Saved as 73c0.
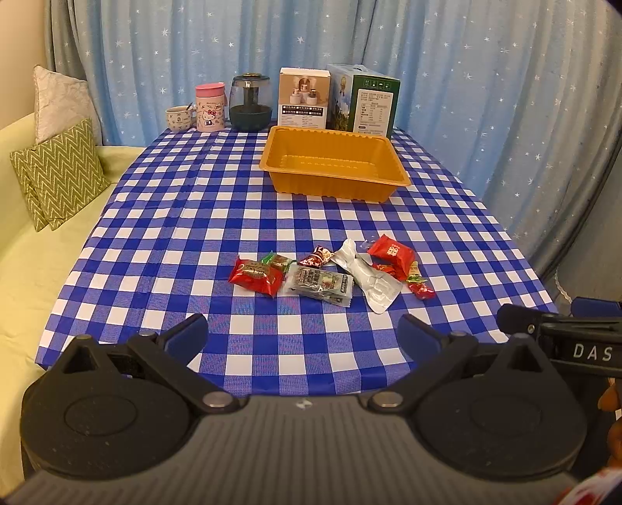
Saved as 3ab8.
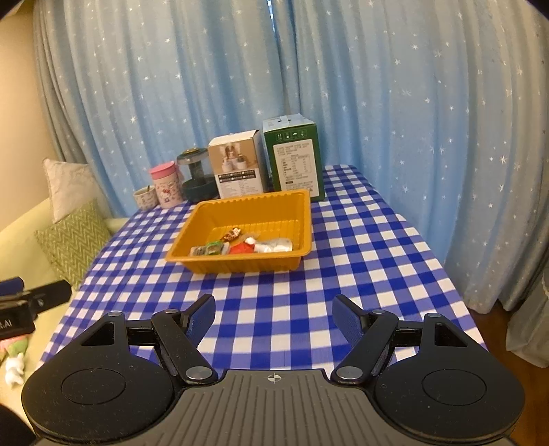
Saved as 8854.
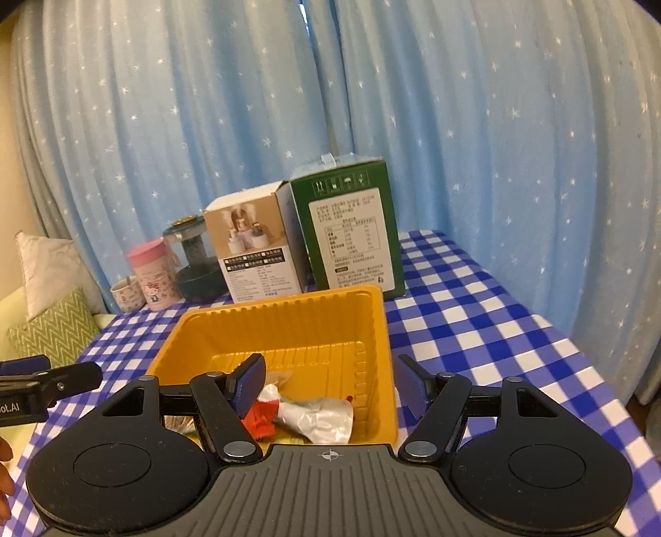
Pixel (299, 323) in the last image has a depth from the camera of 380 millimetres.
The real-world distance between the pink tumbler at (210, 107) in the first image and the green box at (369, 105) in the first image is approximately 442 millimetres.
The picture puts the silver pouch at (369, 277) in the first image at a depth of 372 millimetres.
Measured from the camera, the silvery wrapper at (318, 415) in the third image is 261 millimetres away.
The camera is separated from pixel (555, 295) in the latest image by 733 millimetres.
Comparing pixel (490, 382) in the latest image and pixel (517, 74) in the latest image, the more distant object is pixel (517, 74) in the latest image.
